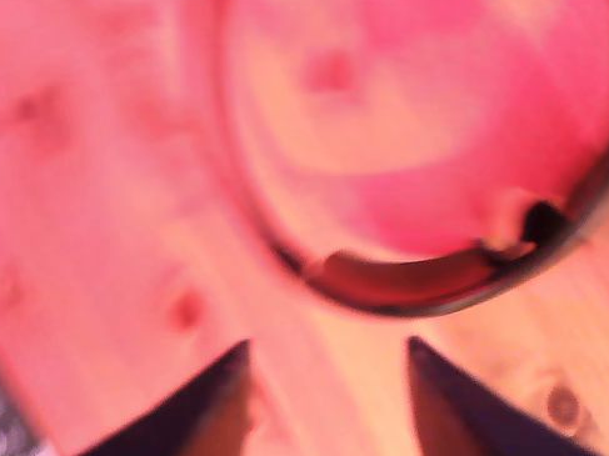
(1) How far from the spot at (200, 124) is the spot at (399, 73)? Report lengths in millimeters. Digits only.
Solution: 100
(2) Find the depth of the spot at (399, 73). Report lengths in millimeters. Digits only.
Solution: 216
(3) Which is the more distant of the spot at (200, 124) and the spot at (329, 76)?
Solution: spot at (200, 124)
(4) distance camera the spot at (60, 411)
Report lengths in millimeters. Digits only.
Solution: 390
